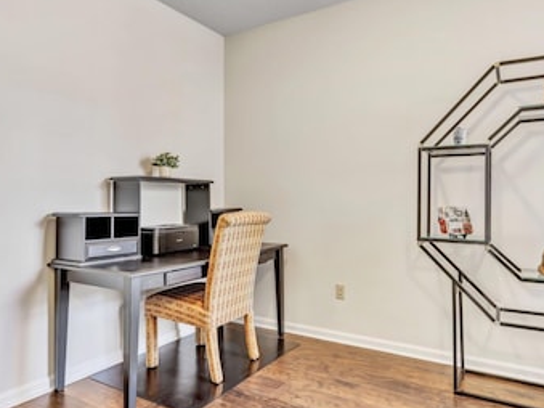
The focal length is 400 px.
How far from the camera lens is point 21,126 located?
7.61 feet

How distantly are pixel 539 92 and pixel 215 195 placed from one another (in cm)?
261

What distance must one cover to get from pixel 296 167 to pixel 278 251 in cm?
71

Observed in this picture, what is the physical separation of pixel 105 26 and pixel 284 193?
1.79 meters

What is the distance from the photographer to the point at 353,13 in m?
3.07

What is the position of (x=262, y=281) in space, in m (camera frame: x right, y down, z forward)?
(-0.07, 0.68, 3.57)

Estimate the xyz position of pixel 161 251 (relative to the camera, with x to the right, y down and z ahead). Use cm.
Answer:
(-75, 32, 281)

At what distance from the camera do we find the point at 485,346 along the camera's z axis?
2.56 meters

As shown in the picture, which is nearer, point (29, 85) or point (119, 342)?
point (29, 85)

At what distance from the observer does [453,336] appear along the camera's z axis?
96.3 inches

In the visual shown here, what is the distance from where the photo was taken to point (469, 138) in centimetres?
259

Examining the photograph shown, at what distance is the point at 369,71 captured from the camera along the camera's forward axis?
3.00m

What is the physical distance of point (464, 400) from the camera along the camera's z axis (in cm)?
222

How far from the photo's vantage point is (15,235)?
2.30 m

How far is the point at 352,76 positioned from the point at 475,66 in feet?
2.89

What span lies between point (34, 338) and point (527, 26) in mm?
3478

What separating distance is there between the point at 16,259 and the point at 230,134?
2.03 m

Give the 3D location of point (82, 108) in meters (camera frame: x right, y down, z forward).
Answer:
(-1.19, -0.61, 2.62)

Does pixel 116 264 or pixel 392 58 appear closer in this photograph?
pixel 116 264

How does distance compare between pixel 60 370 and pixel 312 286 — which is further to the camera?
pixel 312 286

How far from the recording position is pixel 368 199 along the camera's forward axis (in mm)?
3026
